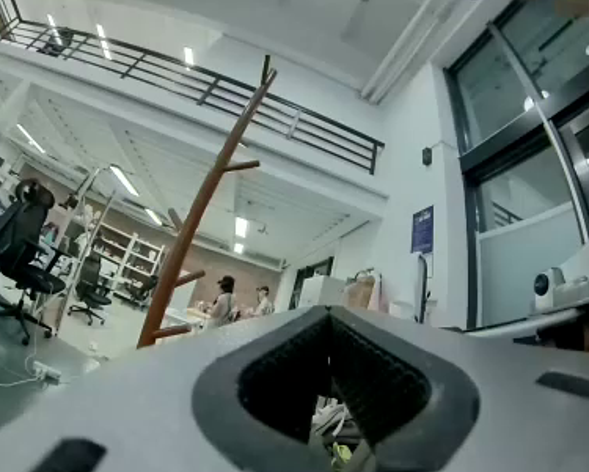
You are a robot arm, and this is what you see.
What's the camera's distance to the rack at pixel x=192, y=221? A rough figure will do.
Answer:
roughly 51 centimetres
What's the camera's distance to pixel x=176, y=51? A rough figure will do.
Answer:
roughly 296 centimetres
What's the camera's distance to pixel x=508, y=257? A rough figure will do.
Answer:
roughly 149 centimetres
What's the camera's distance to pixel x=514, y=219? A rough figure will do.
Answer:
roughly 153 centimetres
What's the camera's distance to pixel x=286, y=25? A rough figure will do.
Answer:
roughly 300 centimetres
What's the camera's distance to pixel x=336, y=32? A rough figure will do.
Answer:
roughly 293 centimetres
